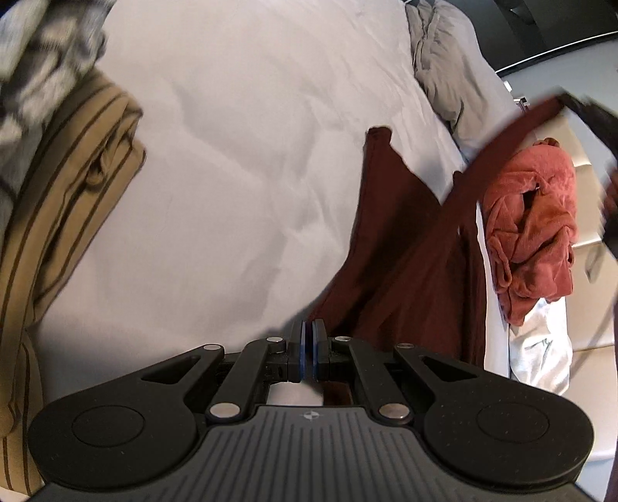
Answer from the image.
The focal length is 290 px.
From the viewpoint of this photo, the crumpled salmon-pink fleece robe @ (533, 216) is 19.9 in away.
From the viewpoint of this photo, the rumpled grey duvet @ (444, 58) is 21.0 in away.
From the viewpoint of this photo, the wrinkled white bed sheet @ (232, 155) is 7.1 in away.
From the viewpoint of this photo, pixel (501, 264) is 21.2 in away.
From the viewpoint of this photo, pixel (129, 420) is 1.9 in away.
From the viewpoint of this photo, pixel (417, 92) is 18.8 in away.
